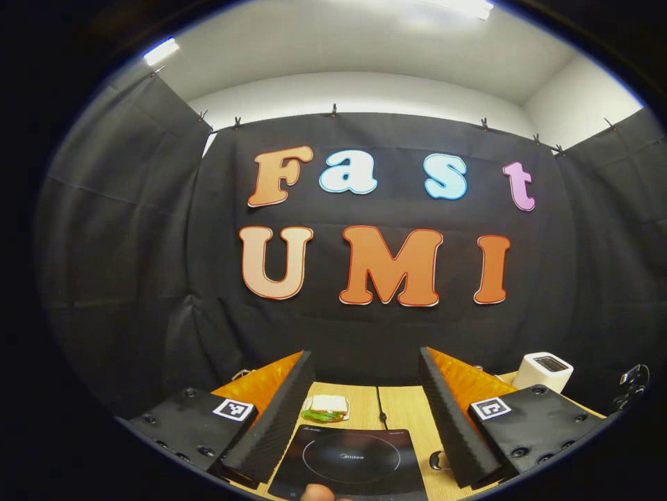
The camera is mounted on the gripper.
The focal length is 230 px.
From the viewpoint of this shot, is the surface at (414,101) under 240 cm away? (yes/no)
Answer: Yes.
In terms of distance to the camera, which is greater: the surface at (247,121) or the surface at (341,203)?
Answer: The surface at (247,121).
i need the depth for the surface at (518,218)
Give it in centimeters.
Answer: 64.3 cm.
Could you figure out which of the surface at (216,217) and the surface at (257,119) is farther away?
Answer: The surface at (257,119).
